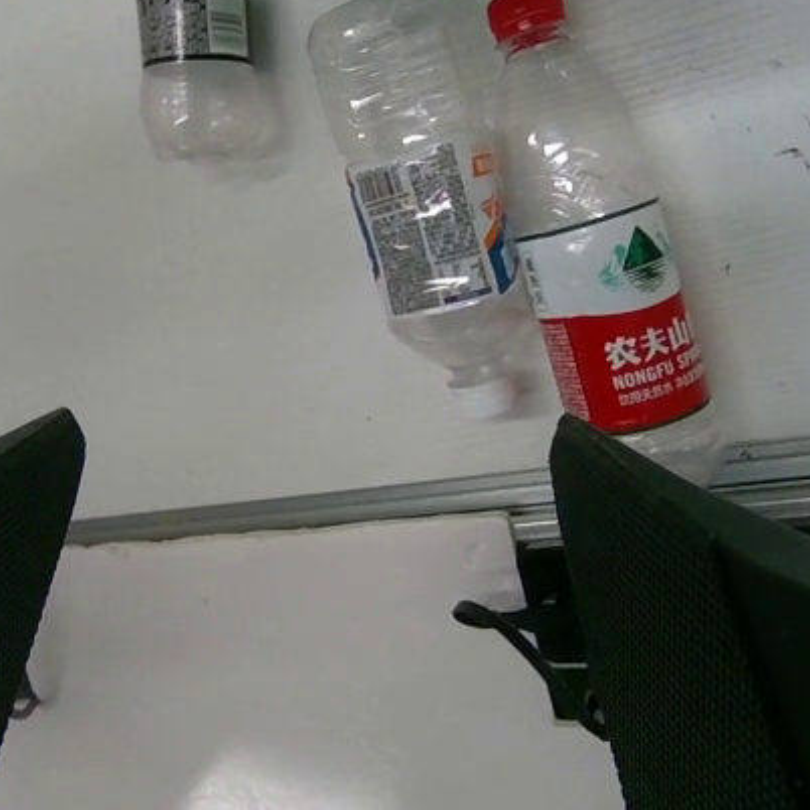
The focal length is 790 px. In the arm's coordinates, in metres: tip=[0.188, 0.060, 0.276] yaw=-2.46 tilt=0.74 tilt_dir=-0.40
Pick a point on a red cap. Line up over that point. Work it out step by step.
Red cap: at (532, 5)
Spot straight below the gripper: (530, 266)
Error right in the picture ≈ -0.007 m
Error up in the picture ≈ 0.107 m
Picture right, in the arm's axes = (cos(yaw), sin(yaw)) = (cos(-2.46), sin(-2.46)) = (-0.777, -0.630)
Picture up, in the arm's axes = (-sin(yaw), cos(yaw)) = (0.630, -0.777)
Move = error right × picture right + error up × picture up = -0.007 × (-0.777, -0.630) + 0.107 × (0.630, -0.777) = (0.073, -0.079) m
New position = tip + move = (0.188, 0.060) + (0.073, -0.079) = (0.261, -0.019) m
Length of the move = √(0.073² + (-0.079)²) = 0.108 m
Lined up to begin with (within 0.02 m)? 0.108 ≥ 0.02, so no
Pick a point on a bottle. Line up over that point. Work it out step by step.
Bottle: at (599, 260)
Spot straight below the gripper: (530, 266)
Error right in the picture ≈ 0.029 m
Error up in the picture ≈ 0.004 m
Picture right, in the arm's axes = (cos(yaw), sin(yaw)) = (cos(-2.46), sin(-2.46)) = (-0.777, -0.630)
Picture up, in the arm's axes = (-sin(yaw), cos(yaw)) = (0.630, -0.777)
Move = error right × picture right + error up × picture up = 0.029 × (-0.777, -0.630) + 0.004 × (0.630, -0.777) = (-0.020, -0.021) m
New position = tip + move = (0.188, 0.060) + (-0.020, -0.021) = (0.168, 0.039) m
Length of the move = √((-0.020)² + (-0.021)²) = 0.029 m
Lined up to begin with (within 0.02 m)? 0.029 ≥ 0.02, so no
